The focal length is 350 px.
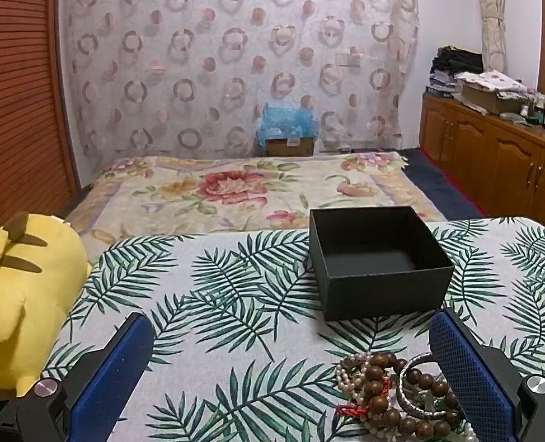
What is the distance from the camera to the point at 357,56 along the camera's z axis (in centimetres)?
198.5

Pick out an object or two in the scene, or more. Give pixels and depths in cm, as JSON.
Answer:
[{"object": "floral cover", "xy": [248, 189], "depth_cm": 126.9}, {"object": "yellow plush toy", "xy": [13, 301], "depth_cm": 42.9}]

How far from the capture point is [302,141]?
2.043 meters

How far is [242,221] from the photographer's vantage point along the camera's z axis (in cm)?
105.4

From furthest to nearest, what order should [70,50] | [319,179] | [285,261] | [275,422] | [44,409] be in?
[70,50] → [319,179] → [285,261] → [275,422] → [44,409]

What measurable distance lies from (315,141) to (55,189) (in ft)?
4.937

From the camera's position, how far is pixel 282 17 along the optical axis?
73.14 inches

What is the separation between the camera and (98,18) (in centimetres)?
167.8

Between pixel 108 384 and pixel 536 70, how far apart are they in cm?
231.4

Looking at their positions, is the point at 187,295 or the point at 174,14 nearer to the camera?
the point at 187,295

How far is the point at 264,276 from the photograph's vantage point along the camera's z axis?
1.263ft

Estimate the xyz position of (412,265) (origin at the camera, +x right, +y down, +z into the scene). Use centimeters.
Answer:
(16.6, 5.4, 38.7)

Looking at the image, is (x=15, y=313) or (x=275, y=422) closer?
(x=275, y=422)

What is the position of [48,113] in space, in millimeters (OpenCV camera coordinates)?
(-813, -383, 1010)

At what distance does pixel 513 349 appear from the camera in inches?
10.20

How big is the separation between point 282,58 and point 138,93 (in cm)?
93.3

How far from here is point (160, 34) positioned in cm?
180.4

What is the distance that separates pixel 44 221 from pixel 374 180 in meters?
1.168
